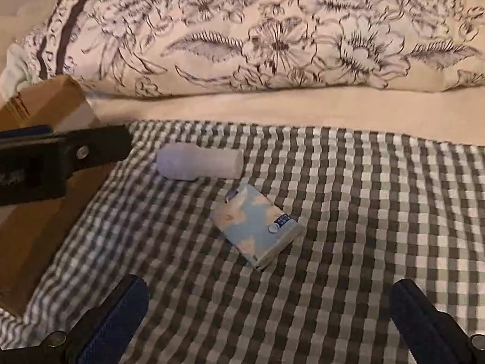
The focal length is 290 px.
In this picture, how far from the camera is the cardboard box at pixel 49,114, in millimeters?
I'd say 252 mm.
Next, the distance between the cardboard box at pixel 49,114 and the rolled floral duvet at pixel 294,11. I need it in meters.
About 0.35 m, straight-line.
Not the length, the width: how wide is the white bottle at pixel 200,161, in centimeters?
Approximately 4 cm.
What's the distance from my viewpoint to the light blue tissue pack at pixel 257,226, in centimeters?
The depth is 25 cm.
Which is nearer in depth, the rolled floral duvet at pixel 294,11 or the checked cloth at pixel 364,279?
The checked cloth.
